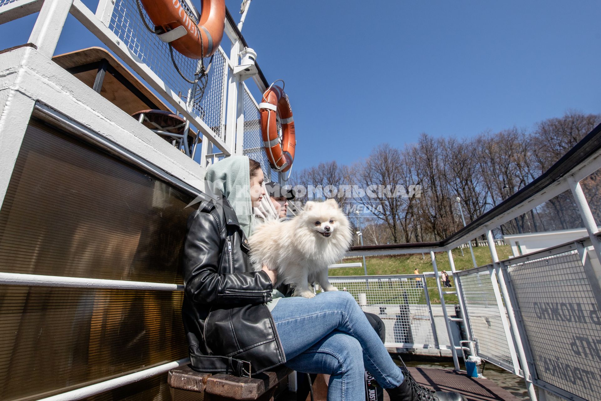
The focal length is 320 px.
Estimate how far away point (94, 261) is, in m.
1.003
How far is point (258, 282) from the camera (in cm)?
104.0
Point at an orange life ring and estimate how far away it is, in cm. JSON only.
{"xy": [270, 128], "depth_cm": 229.2}
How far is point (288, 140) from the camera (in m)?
2.892
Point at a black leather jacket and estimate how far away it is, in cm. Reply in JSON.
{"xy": [225, 298], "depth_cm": 99.8}
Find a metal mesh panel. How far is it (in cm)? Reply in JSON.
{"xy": [394, 307], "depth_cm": 241.1}
